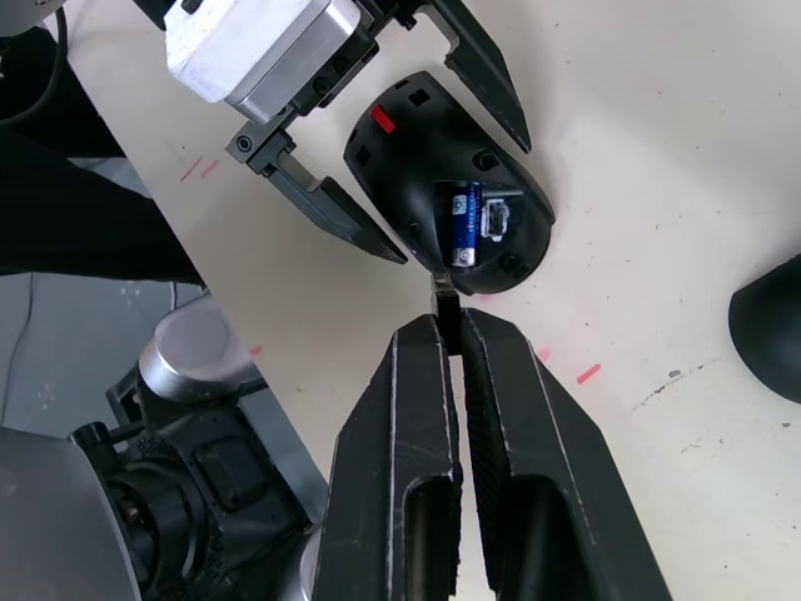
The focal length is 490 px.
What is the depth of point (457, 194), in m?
0.19
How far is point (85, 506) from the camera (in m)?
0.27
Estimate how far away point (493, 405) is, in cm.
6.7
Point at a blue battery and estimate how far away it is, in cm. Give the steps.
Pixel: (466, 207)
Opposite edges: (466, 187), (466, 267)
Size in pixels = 267 - 187 = 80 px
Real size ≈ 3.2 cm
Distance from the camera = focal length · real size / size in pixels = 490 · 3.2 / 80 = 19.6 cm
